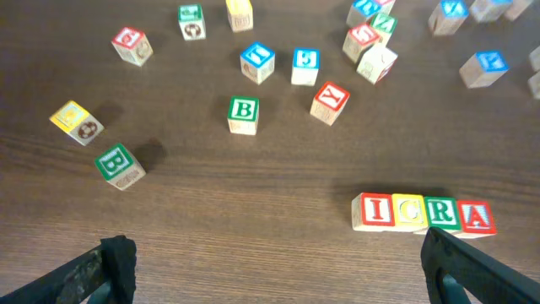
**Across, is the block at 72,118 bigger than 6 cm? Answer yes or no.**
No

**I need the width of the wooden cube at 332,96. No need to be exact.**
About 3 cm

